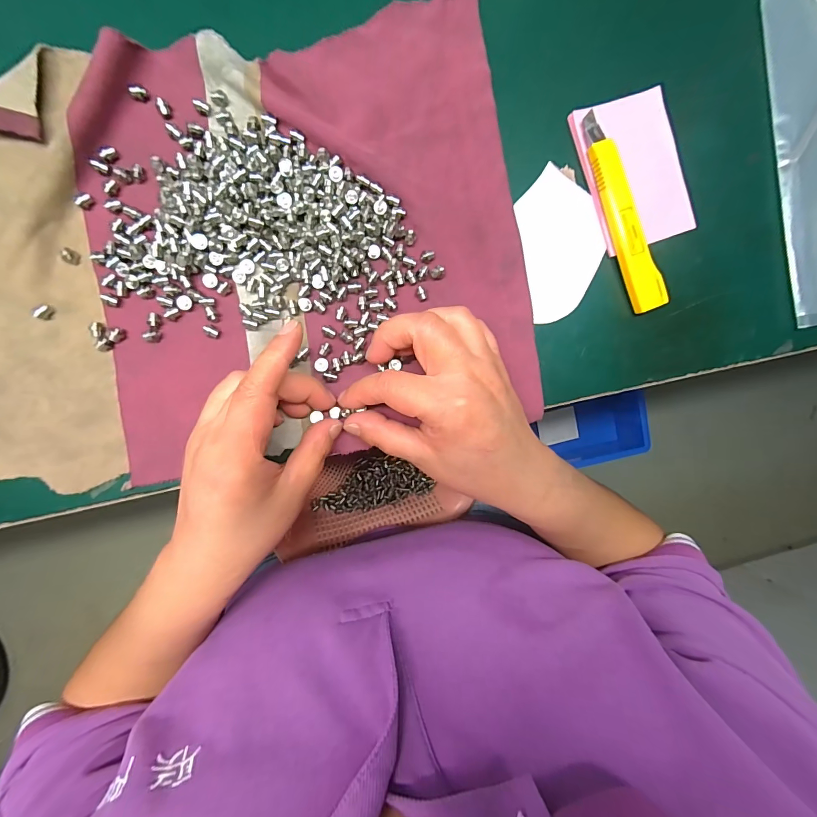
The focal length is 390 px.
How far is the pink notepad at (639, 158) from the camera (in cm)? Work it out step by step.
Opposite edges: (614, 100), (656, 243)
Physical size across the view ≈ 10.1 cm
Size in pixels = √((656 - 614)² + (243 - 100)²) = 149 px
Depth = focal length · physical size / size in pixels = 390 · 10.1 / 149 = 26.4 cm
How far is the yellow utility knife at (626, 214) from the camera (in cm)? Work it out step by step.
Opposite edges: (588, 113), (653, 310)
Physical size across the view ≈ 13.6 cm
Size in pixels = √((653 - 588)² + (310 - 113)²) = 207 px
Depth = focal length · physical size / size in pixels = 390 · 13.6 / 207 = 25.6 cm
